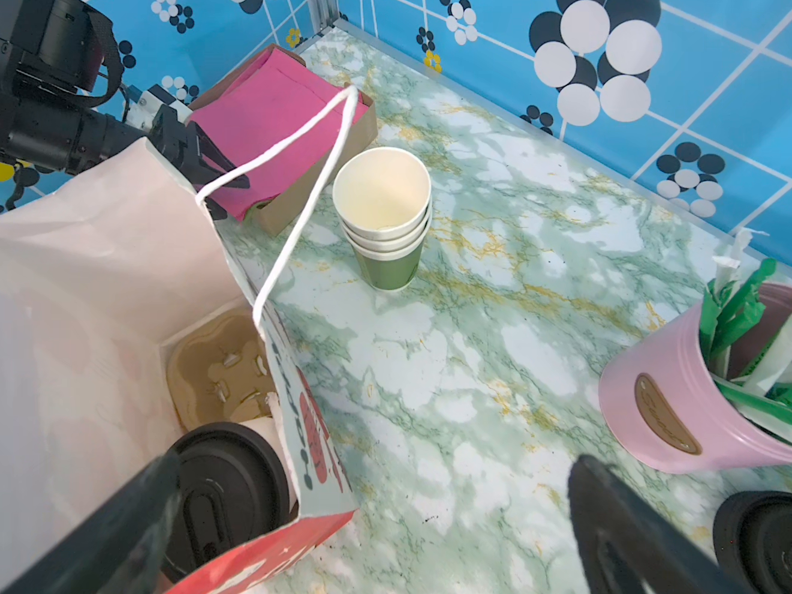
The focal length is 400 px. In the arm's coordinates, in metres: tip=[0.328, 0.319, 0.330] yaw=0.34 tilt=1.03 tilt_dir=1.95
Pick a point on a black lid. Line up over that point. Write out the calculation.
Black lid: pixel (789, 549)
Spot straight below the gripper: (380, 512)
Offset right in the picture ≈ 0.299 m
Offset up in the picture ≈ -0.020 m
Picture right, in the arm's axes = (cos(yaw), sin(yaw)) = (cos(0.34), sin(0.34)) = (0.943, 0.333)
Picture up, in the arm's axes = (-sin(yaw), cos(yaw)) = (-0.333, 0.943)
Move = offset right · picture right + offset up · picture up = 0.299 · (0.943, 0.333) + (-0.020) · (-0.333, 0.943) = (0.289, 0.081) m
Goal = tip + move = (0.328, 0.319) + (0.289, 0.081) = (0.617, 0.400) m
Length of the move = √(0.289² + 0.081²) = 0.300 m
Lined up to begin with (within 0.02 m)? 0.300 ≥ 0.02, so no
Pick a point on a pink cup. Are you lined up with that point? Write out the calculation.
Pink cup: pixel (669, 414)
Spot straight below the gripper: (380, 512)
Offset right in the picture ≈ 0.209 m
Offset up in the picture ≈ 0.057 m
Picture right, in the arm's axes = (cos(yaw), sin(yaw)) = (cos(0.34), sin(0.34)) = (0.943, 0.333)
Picture up, in the arm's axes = (-sin(yaw), cos(yaw)) = (-0.333, 0.943)
Move = offset right · picture right + offset up · picture up = 0.209 · (0.943, 0.333) + 0.057 · (-0.333, 0.943) = (0.178, 0.123) m
Goal = tip + move = (0.328, 0.319) + (0.178, 0.123) = (0.506, 0.442) m
Length of the move = √(0.178² + 0.123²) = 0.216 m
Lined up (within 0.02 m)? 0.216 ≥ 0.02, so no
